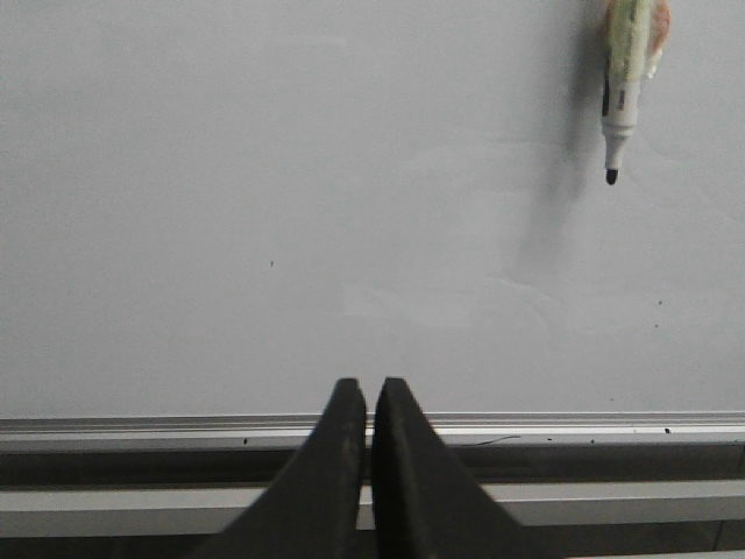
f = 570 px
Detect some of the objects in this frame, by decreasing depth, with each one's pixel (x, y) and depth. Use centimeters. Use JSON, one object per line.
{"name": "white whiteboard", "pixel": [234, 206], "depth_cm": 27.1}
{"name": "whiteboard marker", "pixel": [637, 30], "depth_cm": 23.4}

